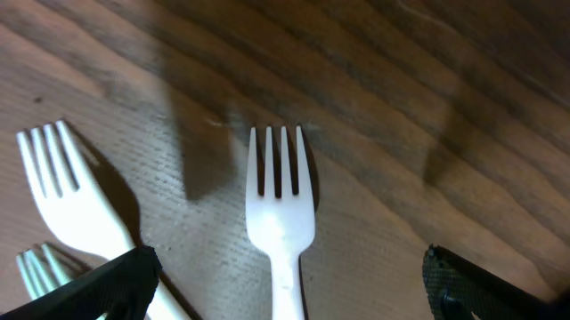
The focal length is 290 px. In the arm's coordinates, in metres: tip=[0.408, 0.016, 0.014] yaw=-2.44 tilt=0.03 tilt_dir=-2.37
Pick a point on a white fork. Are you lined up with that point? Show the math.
White fork: at (280, 217)
Going straight down, the gripper lands at: (283, 223)
Gap right in the picture ≈ -0.002 m
Gap up in the picture ≈ 0.003 m
Picture right, in the arm's axes = (cos(yaw), sin(yaw)) = (cos(-2.44), sin(-2.44)) = (-0.764, -0.645)
Picture up, in the arm's axes = (-sin(yaw), cos(yaw)) = (0.645, -0.764)
Move = gap right * picture right + gap up * picture up = -0.002 * (-0.764, -0.645) + 0.003 * (0.645, -0.764) = (0.003, -0.001) m
Target = tip + move = (0.408, 0.016) + (0.003, -0.001) = (0.411, 0.015) m
Length of the move = sqrt(0.003^2 + (-0.001)^2) = 0.003 m
Lined up (within 0.02 m)? 0.003 < 0.02, so yes
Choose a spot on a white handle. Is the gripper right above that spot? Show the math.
White handle: at (286, 278)
Going straight down, the gripper lands at: (283, 223)
Gap right in the picture ≈ 0.001 m
Gap up in the picture ≈ -0.034 m
Picture right, in the arm's axes = (cos(yaw), sin(yaw)) = (cos(-2.44), sin(-2.44)) = (-0.764, -0.645)
Picture up, in the arm's axes = (-sin(yaw), cos(yaw)) = (0.645, -0.764)
Move = gap right * picture right + gap up * picture up = 0.001 * (-0.764, -0.645) + (-0.034) * (0.645, -0.764) = (-0.023, 0.025) m
Target = tip + move = (0.408, 0.016) + (-0.023, 0.025) = (0.385, 0.041) m
Length of the move = sqrt((-0.023)^2 + 0.025^2) = 0.034 m
Lined up (within 0.02 m)? 0.034 >= 0.02, so no
